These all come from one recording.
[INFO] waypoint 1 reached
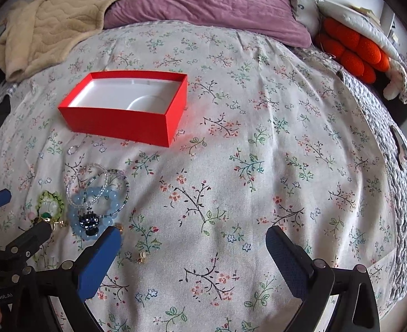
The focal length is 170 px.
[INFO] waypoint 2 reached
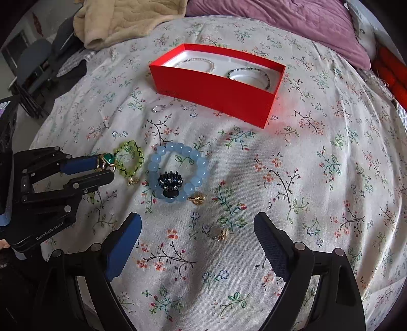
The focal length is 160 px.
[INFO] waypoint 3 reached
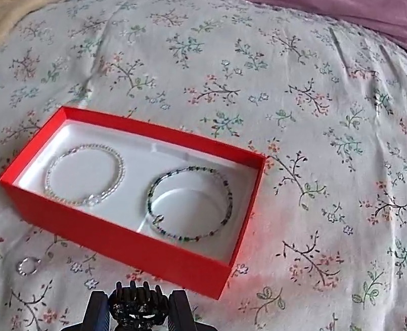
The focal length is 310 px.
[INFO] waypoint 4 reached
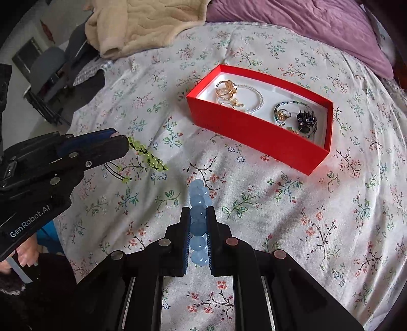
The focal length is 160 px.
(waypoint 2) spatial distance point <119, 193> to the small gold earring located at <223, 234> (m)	0.13
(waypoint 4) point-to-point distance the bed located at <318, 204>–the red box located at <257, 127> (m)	0.12
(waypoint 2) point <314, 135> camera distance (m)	0.17
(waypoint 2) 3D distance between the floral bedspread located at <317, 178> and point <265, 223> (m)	0.12
